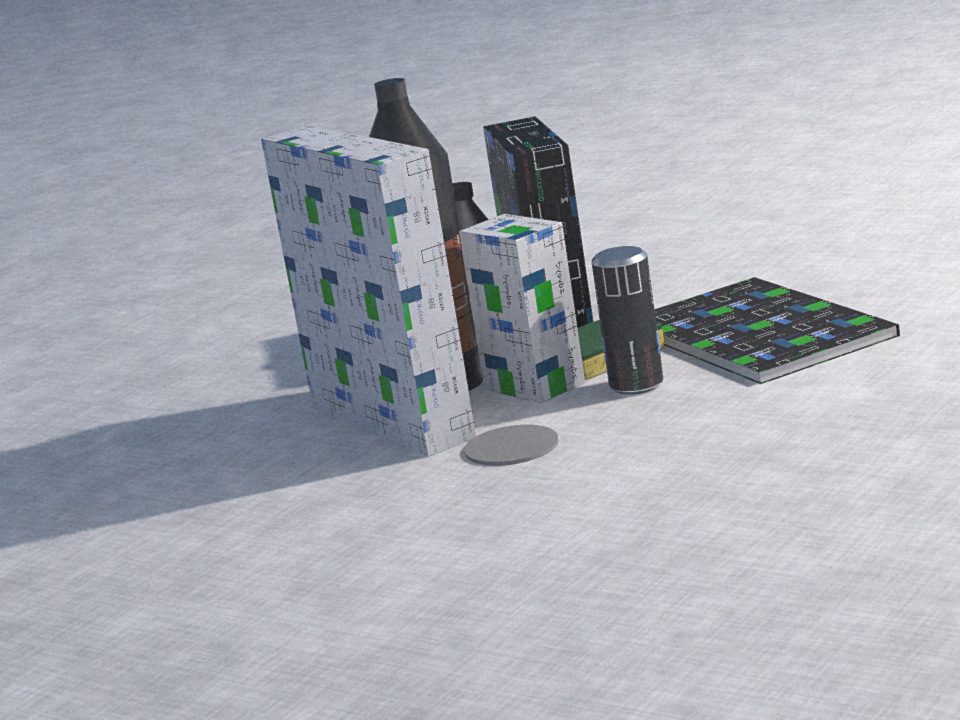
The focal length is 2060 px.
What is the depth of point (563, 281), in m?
1.965
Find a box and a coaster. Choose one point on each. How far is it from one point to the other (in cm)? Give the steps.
Box: at (522, 307), depth: about 194.3 cm
Coaster: at (511, 445), depth: about 186.9 cm
Offset across the image: about 12.8 cm
Depth offset = 194.3 - 186.9 = 7.4 cm
Distance = sqrt(offset across the image^2 + depth offset^2) = sqrt(12.8^2 + 7.4^2) = 14.8 cm
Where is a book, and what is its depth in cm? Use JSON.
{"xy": [767, 329], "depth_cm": 203.3}
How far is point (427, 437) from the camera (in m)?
1.880
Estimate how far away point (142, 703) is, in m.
1.510
